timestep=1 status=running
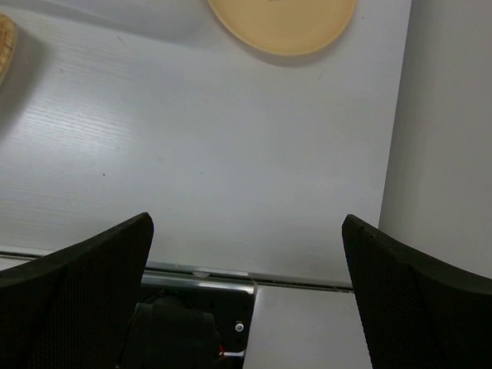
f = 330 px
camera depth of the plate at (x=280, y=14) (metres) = 0.398
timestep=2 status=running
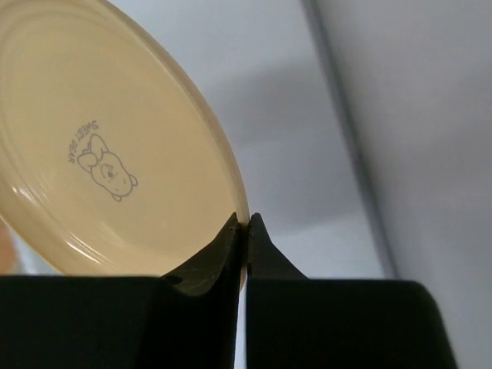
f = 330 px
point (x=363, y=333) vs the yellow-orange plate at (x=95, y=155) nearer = point (x=363, y=333)
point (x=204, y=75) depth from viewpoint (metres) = 0.425
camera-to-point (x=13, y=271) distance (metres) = 0.398
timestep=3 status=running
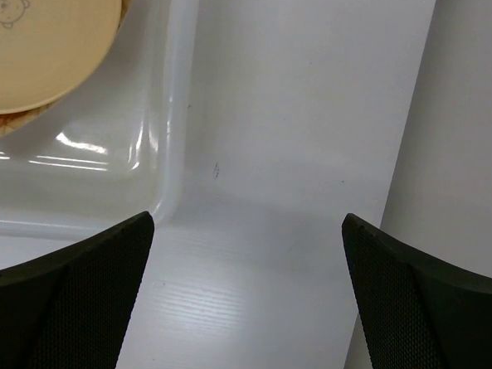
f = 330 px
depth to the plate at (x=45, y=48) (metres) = 0.279
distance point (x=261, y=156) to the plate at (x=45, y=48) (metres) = 0.229
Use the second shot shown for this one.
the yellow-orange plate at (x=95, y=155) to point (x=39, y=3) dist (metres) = 0.072
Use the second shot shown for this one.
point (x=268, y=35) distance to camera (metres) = 0.417
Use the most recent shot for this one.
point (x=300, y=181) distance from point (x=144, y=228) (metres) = 0.275
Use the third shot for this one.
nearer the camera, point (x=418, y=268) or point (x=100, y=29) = point (x=418, y=268)
